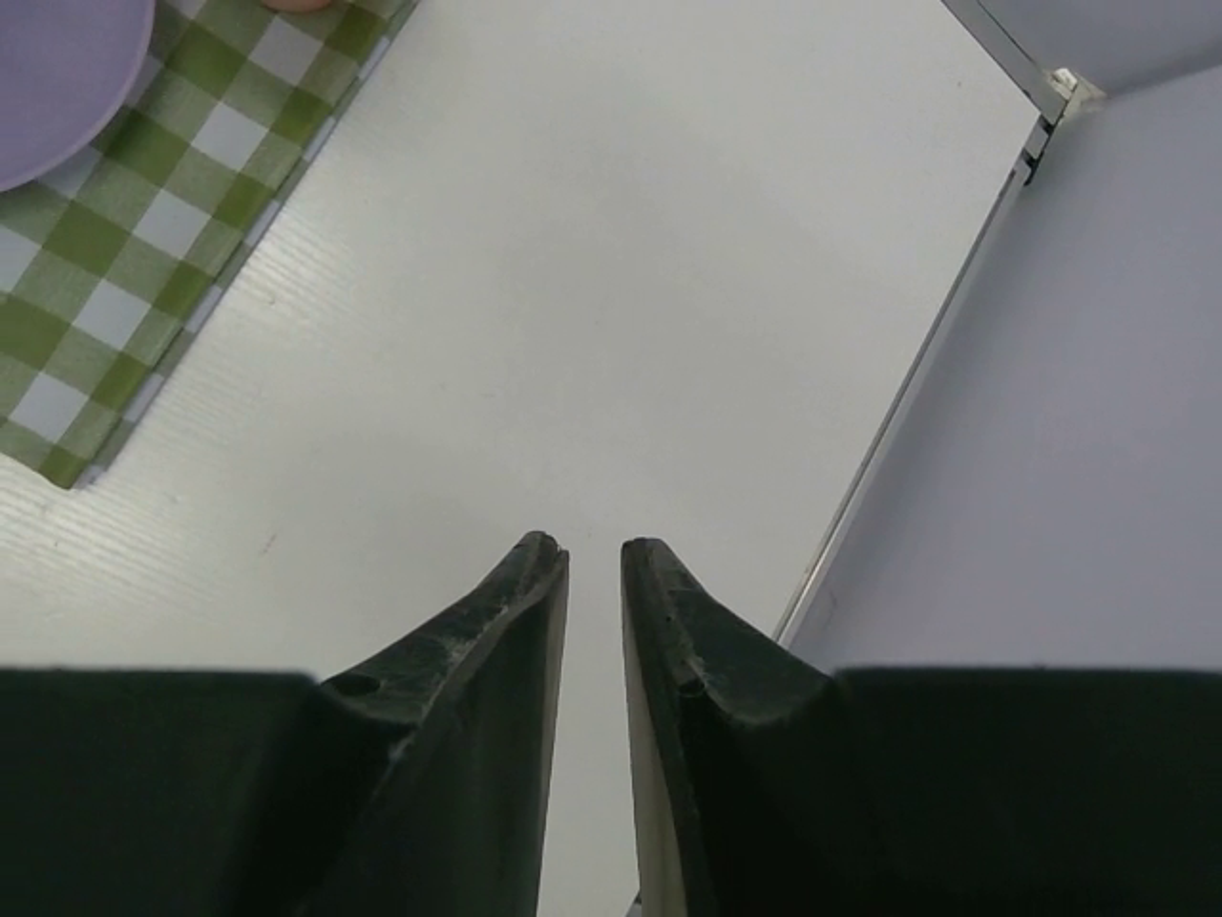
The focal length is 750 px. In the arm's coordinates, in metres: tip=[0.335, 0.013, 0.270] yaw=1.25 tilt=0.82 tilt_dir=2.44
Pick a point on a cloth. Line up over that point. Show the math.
Cloth: pixel (134, 251)
Where the gripper would land: (416, 431)
Offset right in the picture ≈ -0.121 m
Offset up in the picture ≈ 0.085 m
Picture right, in the arm's axes = (cos(yaw), sin(yaw)) = (cos(1.25), sin(1.25)) = (0.315, 0.949)
Picture up, in the arm's axes = (-sin(yaw), cos(yaw)) = (-0.949, 0.315)
Move = offset right × picture right + offset up × picture up = -0.121 × (0.315, 0.949) + 0.085 × (-0.949, 0.315) = (-0.119, -0.088) m
Target = tip + move = (0.335, 0.013) + (-0.119, -0.088) = (0.216, -0.075) m
Distance to move = √((-0.119)² + (-0.088)²) = 0.148 m
Lined up before the move (within 0.02 m)? 0.148 ≥ 0.02, so no
